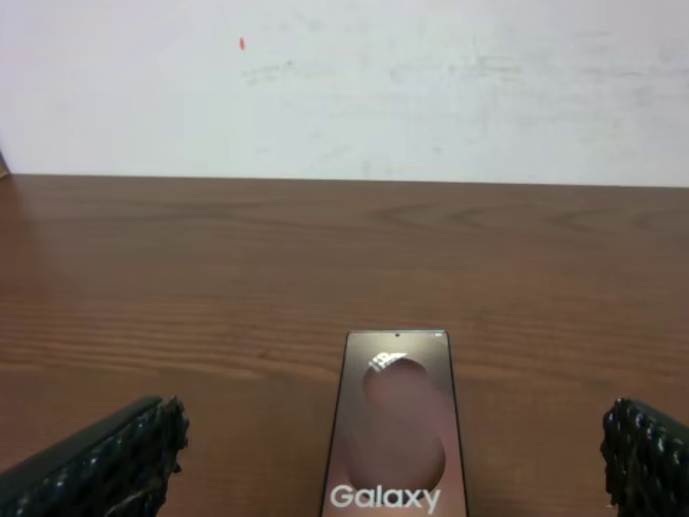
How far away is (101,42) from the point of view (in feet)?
1.931

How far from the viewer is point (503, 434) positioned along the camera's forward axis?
0.907 feet

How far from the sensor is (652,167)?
563 millimetres

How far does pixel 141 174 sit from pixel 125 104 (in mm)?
96

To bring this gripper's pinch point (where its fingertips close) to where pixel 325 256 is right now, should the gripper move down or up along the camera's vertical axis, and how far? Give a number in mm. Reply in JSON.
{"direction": "up", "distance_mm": 36}

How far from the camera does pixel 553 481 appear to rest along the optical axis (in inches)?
9.75

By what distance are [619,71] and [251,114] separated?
448 millimetres

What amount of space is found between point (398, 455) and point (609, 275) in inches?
10.95

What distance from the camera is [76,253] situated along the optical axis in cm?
49.9

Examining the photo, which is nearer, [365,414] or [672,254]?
[365,414]

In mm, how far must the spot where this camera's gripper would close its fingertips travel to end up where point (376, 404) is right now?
206

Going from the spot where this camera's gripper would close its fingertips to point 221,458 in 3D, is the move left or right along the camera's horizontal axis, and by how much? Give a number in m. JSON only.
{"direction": "left", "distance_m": 0.080}

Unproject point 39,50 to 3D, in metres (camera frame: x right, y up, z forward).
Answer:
(-0.369, 0.253, 0.606)

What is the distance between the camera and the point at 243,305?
16.02 inches

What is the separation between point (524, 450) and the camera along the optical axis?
26.6 cm

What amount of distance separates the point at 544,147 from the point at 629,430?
21.75 inches

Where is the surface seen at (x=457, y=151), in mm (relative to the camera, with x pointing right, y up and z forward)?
(146, 138, 591)

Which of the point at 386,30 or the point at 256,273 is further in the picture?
the point at 386,30

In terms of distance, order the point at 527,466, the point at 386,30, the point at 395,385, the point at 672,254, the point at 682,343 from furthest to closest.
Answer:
the point at 386,30 → the point at 672,254 → the point at 682,343 → the point at 395,385 → the point at 527,466

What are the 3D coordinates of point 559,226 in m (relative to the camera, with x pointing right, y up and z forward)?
(0.236, 0.036, 0.491)

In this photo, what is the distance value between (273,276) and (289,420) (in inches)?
6.62

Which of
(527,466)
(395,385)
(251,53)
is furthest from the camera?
(251,53)

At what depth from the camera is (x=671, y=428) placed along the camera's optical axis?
0.075m

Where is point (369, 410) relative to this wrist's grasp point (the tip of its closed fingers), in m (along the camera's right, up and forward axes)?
(0.007, -0.060, 0.195)

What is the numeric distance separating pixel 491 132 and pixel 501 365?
348 mm

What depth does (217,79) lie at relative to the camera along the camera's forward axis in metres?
0.590
